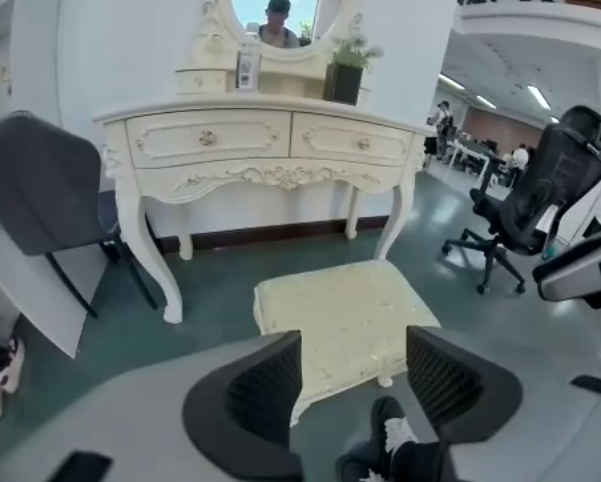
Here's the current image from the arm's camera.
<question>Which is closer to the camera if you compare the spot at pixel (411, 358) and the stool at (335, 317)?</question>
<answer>spot at pixel (411, 358)</answer>
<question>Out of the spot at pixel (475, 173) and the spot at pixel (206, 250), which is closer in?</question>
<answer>spot at pixel (206, 250)</answer>
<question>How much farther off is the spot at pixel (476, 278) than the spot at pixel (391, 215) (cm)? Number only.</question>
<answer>21</answer>
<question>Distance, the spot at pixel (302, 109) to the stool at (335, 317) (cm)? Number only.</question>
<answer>47</answer>
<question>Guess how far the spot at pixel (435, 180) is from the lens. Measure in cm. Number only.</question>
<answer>250</answer>
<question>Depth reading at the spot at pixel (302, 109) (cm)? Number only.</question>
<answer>44</answer>
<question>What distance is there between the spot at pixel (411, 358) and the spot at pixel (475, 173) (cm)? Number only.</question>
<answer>659</answer>
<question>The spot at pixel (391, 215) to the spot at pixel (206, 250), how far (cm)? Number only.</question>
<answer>97</answer>
